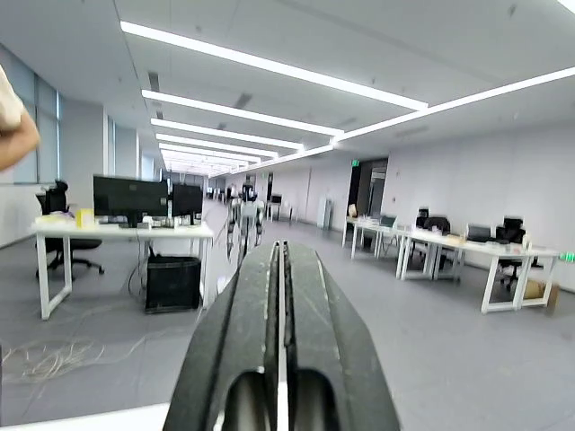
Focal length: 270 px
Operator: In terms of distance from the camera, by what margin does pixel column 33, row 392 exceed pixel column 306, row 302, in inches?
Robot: 47.8 in
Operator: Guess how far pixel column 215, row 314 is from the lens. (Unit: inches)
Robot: 2.5 in
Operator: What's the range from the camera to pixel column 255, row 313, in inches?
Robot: 2.5 in
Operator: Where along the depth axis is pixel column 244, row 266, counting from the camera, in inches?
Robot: 3.0 in
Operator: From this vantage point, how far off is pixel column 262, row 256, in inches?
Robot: 3.2 in
